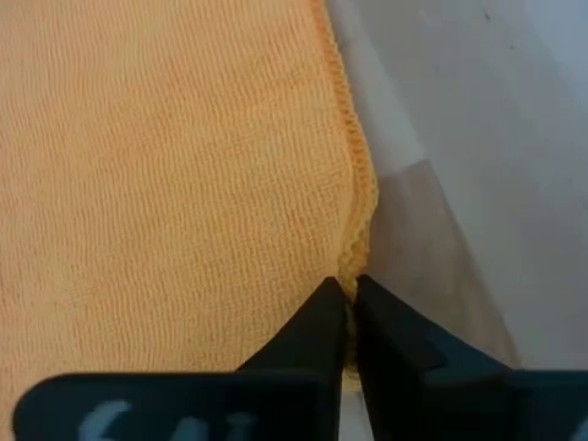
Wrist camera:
* **closer to camera (the spot at pixel (305,348) vs the spot at pixel (152,241)):** the spot at pixel (305,348)
* **the spot at pixel (567,317) depth from viewpoint:** 102 millimeters
* **the spot at pixel (567,317)–the spot at pixel (398,337) distance:** 64 millimeters
* **the spot at pixel (430,121) depth:** 120 millimeters
* **the spot at pixel (398,337) range from camera:** 68 millimeters
* **which nearer the spot at pixel (556,277) vs the spot at pixel (162,206):** the spot at pixel (556,277)
* **estimated 3D distance, the spot at pixel (162,206) to the spot at pixel (556,277):** 118 millimeters
